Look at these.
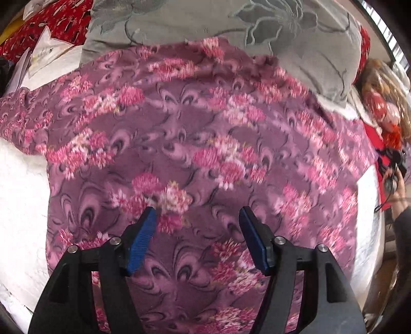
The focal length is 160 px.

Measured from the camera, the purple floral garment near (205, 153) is 15 cm away.
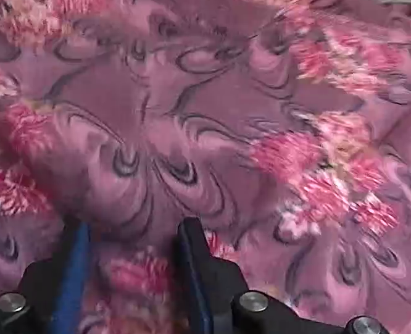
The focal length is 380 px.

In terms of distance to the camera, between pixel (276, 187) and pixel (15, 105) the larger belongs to pixel (276, 187).
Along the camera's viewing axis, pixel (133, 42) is 15 cm out.
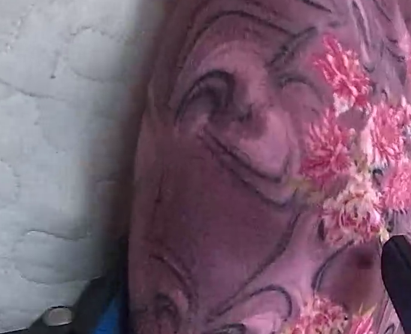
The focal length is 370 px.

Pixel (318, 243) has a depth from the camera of 9 cm.
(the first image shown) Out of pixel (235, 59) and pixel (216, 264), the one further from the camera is pixel (235, 59).
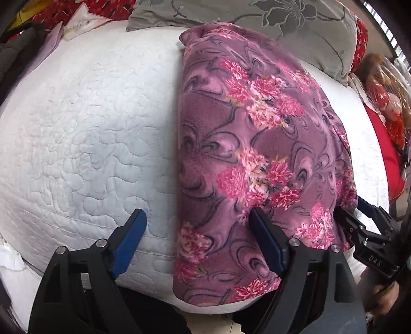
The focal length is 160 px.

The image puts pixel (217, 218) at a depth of 9 cm.
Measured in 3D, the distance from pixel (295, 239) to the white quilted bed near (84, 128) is 20 cm.
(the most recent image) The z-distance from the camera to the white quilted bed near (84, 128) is 13 cm.
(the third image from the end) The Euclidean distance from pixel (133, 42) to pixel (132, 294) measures 10 cm.
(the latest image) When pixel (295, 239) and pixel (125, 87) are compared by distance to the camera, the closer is pixel (295, 239).
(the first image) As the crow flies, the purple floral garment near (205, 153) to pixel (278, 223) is 10 cm.
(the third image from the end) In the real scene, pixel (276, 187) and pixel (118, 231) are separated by 6 cm, point to point.
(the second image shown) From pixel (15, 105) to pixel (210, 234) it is 8 cm.
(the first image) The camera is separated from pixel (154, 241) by 12 cm.
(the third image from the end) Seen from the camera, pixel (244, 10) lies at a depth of 18 cm.
